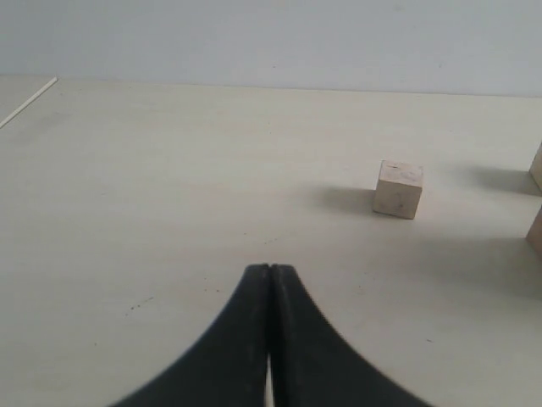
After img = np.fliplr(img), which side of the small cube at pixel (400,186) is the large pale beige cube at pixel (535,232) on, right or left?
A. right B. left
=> B
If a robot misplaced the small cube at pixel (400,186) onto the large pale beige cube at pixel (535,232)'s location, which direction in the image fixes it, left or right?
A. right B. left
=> B
